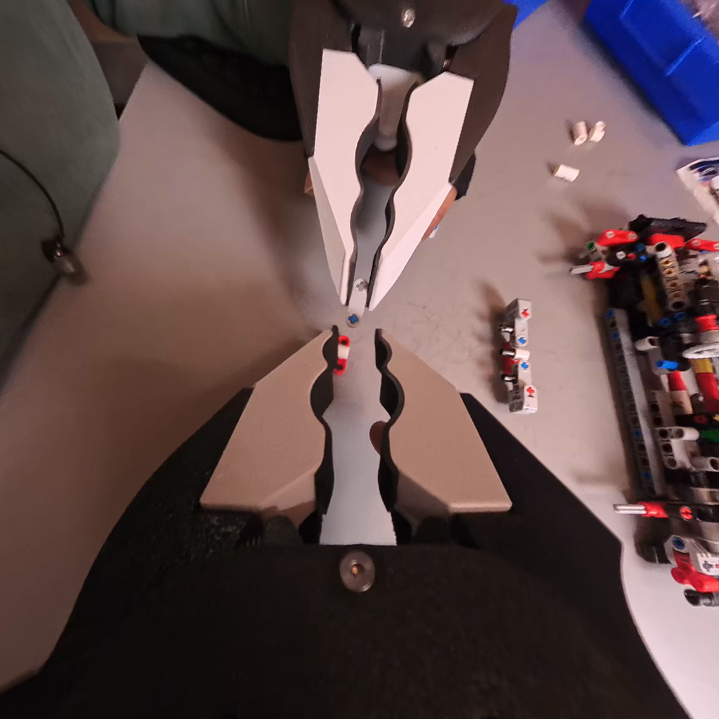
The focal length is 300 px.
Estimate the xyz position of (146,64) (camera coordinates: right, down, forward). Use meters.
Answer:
(-0.170, -0.235, 0.241)

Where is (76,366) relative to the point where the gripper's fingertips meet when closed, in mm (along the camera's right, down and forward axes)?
(-160, 18, 18)

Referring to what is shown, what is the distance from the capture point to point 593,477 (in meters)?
0.181

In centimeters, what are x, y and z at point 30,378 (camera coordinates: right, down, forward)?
(-18.2, 1.0, 16.6)

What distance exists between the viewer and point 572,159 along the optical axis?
0.844 feet

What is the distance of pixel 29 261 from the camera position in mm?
167

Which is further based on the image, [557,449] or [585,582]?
[557,449]

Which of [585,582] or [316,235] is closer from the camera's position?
[585,582]

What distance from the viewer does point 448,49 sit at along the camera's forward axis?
0.419ft

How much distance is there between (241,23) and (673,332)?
1.122ft

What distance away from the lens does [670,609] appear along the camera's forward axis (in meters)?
0.164

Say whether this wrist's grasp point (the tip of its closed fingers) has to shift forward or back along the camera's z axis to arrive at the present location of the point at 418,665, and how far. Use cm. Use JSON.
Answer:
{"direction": "back", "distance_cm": 11.2}

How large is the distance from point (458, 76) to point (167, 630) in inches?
7.52

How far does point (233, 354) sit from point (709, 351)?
0.866 ft

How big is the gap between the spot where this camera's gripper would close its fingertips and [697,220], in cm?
31.4

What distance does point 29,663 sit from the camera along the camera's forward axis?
0.132 m

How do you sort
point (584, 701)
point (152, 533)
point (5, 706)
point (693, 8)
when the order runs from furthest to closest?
point (693, 8), point (5, 706), point (152, 533), point (584, 701)

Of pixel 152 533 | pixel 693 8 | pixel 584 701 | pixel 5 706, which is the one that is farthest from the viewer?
pixel 693 8

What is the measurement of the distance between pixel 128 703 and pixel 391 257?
5.53 inches

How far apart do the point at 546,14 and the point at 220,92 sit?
1.149 feet

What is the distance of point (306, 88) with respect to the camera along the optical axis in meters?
0.125

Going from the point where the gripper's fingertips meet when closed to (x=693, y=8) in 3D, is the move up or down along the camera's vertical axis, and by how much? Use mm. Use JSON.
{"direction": "up", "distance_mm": 273}

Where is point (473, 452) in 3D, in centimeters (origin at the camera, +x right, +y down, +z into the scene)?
(2.8, 2.3, 7.5)

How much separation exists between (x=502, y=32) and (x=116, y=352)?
0.244 metres

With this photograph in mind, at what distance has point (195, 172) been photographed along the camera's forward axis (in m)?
0.216

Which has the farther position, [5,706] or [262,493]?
[5,706]

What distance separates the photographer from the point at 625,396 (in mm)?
193
